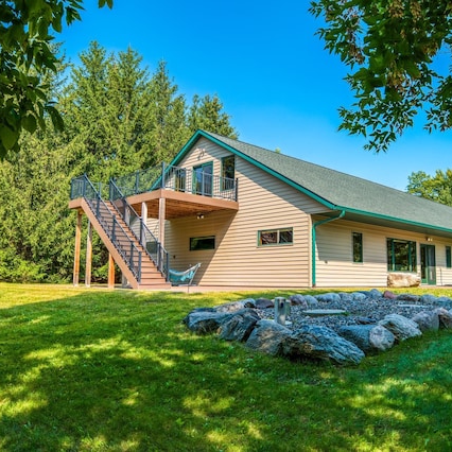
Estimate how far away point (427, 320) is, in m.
5.824
